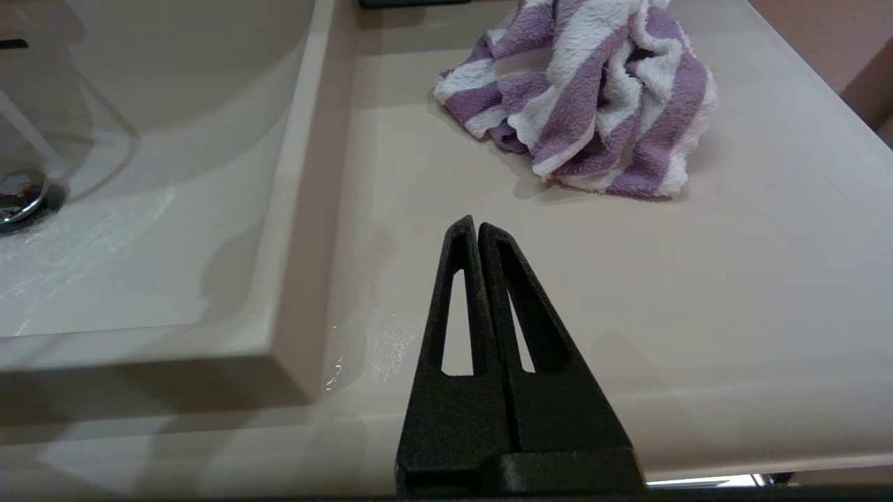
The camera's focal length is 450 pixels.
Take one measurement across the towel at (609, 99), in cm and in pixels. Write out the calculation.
Real span ≈ 17.2 cm
Endpoints: (436, 99), (717, 99)
Apparent span = 717 - 436 = 281 px
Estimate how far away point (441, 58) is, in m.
0.362
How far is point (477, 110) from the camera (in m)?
0.295
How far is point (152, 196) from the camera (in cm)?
36.3
